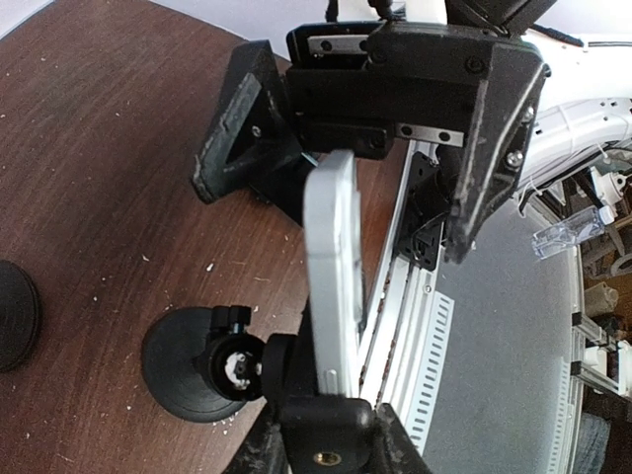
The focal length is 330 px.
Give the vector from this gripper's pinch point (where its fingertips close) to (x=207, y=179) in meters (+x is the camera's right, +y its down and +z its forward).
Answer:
(-0.045, -0.078, 0.024)

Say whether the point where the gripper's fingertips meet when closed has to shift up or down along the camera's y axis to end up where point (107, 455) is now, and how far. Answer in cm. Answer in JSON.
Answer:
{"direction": "down", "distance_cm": 14.1}

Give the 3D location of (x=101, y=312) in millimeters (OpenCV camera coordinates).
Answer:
(-216, 63, 268)

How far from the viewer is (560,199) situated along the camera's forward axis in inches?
29.15

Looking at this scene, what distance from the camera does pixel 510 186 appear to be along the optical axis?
121 millimetres

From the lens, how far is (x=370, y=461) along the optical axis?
0.075 m

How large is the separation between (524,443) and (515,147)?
1.761ft

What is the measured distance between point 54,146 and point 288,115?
0.333m

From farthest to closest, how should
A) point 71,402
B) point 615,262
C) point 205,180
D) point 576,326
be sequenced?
point 615,262 → point 576,326 → point 71,402 → point 205,180

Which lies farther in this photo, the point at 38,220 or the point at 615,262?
the point at 615,262

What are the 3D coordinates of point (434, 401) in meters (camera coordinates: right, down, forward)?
(0.139, 0.196, 0.377)

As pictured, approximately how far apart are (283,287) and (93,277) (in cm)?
20.3

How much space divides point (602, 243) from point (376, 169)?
1576mm

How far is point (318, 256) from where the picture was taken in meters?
0.067

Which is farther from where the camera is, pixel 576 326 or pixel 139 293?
pixel 576 326

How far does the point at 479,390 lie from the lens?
411mm

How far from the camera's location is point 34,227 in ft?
0.847

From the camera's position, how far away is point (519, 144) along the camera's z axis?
0.365ft

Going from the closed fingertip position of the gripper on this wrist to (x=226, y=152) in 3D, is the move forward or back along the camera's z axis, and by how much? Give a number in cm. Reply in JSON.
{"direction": "forward", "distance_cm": 3.1}

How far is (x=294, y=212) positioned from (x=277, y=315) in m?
0.114

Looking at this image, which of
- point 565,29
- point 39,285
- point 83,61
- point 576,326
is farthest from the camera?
point 576,326

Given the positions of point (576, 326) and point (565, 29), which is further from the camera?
point (576, 326)

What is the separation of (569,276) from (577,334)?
0.442 ft

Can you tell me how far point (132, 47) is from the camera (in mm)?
377

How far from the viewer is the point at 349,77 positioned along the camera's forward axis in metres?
0.143

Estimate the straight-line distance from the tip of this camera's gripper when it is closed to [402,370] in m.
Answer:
0.313

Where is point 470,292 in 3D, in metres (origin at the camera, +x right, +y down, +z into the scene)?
(0.220, 0.068, 0.466)
